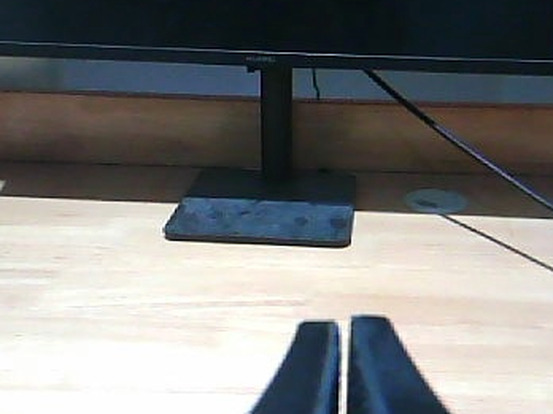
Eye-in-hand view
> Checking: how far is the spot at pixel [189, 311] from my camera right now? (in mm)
614 mm
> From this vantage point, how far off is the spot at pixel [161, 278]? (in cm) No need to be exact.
66 cm
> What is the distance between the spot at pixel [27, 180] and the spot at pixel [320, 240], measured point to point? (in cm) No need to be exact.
35 cm
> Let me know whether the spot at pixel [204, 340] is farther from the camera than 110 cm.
no
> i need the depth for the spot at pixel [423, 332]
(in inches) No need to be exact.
23 in
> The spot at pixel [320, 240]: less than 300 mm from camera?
no
